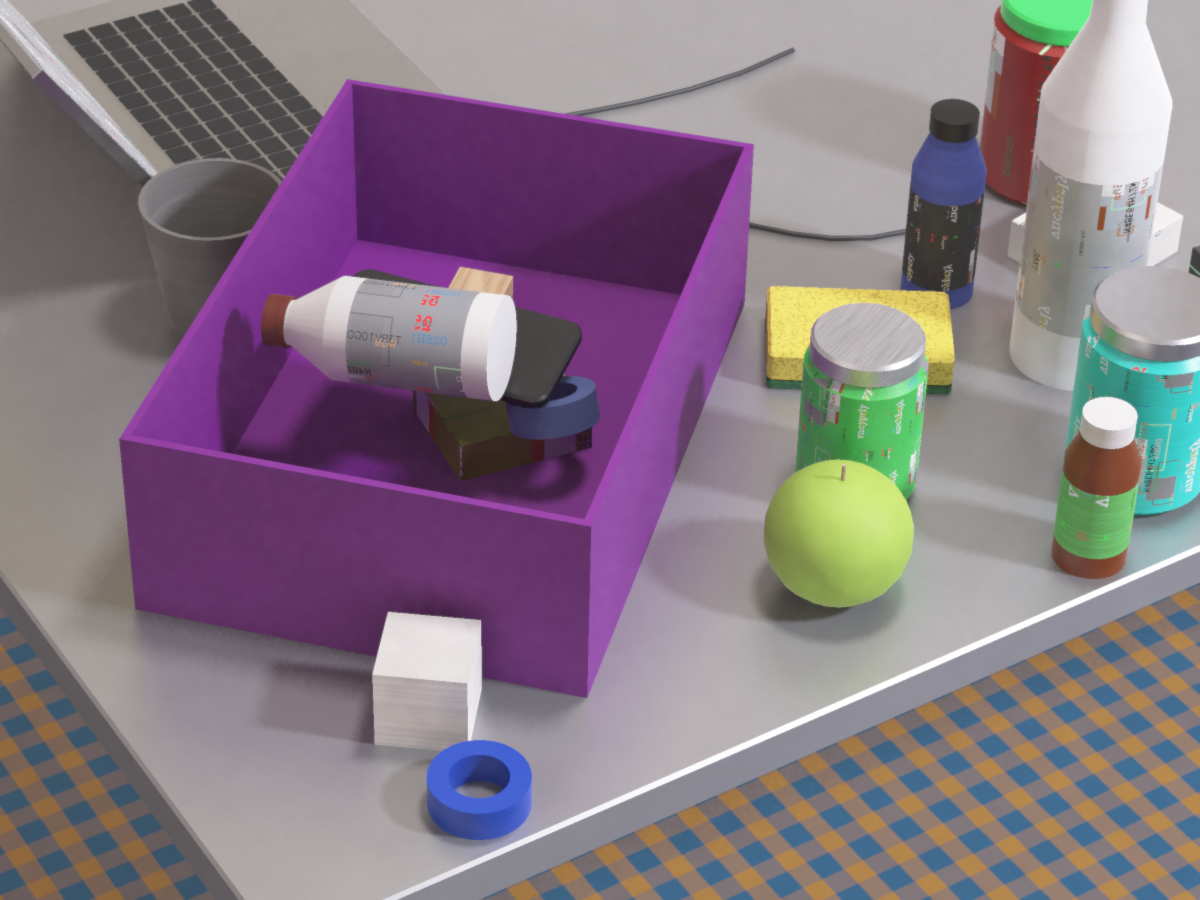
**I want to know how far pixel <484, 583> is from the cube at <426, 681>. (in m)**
Looks like 0.07 m.

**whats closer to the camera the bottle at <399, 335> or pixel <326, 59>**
The bottle at <399, 335> sits closer.

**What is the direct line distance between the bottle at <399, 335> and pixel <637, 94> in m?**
Best guess: 0.49 m.

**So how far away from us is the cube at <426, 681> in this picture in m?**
Roughly 1.64 m from the viewpoint.

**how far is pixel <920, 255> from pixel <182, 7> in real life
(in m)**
It's about 0.60 m.

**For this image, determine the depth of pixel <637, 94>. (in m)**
Maybe 2.19 m.

